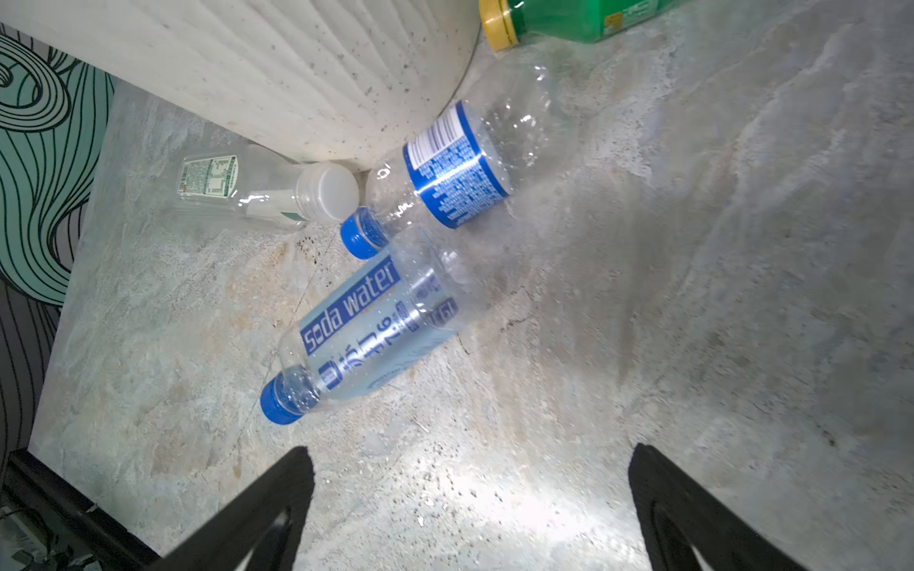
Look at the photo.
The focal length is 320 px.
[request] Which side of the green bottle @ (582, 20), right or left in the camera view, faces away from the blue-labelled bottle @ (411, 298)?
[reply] Right
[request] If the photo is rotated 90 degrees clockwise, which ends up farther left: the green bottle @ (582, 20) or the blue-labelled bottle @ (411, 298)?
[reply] The blue-labelled bottle
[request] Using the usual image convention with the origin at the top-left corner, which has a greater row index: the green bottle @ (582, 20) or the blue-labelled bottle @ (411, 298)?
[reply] The blue-labelled bottle
